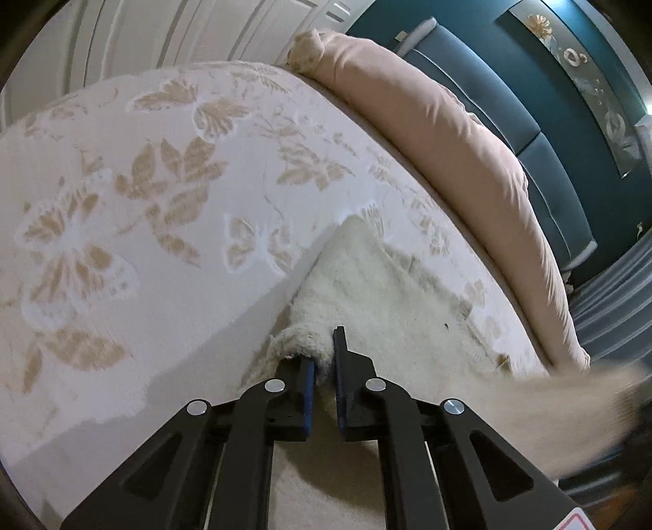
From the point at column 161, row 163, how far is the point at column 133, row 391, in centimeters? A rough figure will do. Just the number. 18
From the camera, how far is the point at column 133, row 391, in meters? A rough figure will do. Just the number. 0.10
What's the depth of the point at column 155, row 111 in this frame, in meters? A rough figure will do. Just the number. 0.18
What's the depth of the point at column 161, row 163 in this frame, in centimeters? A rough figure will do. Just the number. 17
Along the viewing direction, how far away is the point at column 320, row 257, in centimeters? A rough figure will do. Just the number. 22
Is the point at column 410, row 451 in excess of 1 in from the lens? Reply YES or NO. YES
